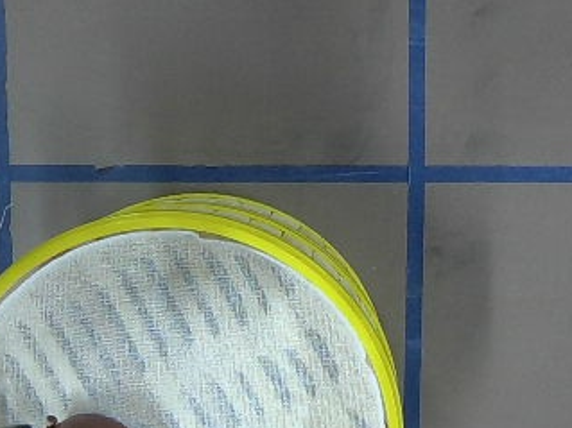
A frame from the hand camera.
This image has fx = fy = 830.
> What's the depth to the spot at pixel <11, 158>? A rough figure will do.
~0.50 m.
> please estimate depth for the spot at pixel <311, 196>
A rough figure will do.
~0.50 m.
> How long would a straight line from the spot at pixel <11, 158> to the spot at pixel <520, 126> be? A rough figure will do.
~0.30 m.
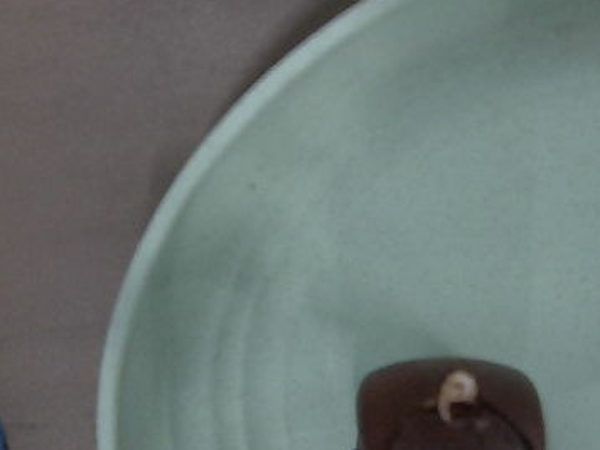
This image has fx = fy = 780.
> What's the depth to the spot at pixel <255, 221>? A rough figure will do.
~0.14 m.
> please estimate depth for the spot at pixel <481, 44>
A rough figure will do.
~0.13 m.
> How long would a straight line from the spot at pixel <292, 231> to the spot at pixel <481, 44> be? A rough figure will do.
~0.05 m.
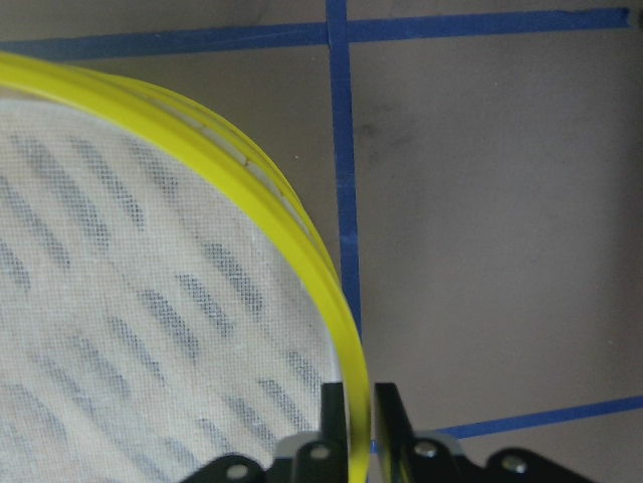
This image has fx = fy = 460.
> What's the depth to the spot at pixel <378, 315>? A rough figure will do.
~0.27 m.
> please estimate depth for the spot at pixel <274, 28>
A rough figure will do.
~0.22 m.
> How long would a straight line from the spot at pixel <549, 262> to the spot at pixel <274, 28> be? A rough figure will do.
~0.20 m.
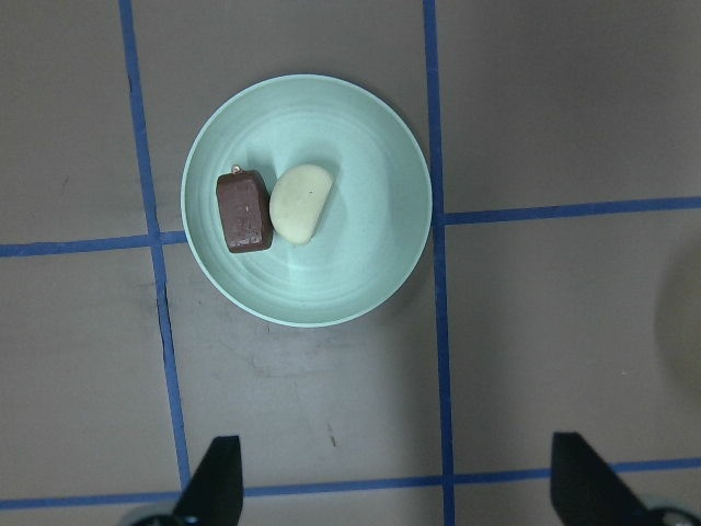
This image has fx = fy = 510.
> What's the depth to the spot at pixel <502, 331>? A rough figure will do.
~0.45 m.
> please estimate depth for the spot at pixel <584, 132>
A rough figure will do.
~0.42 m.
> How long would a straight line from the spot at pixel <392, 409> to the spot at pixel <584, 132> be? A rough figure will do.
~0.29 m.
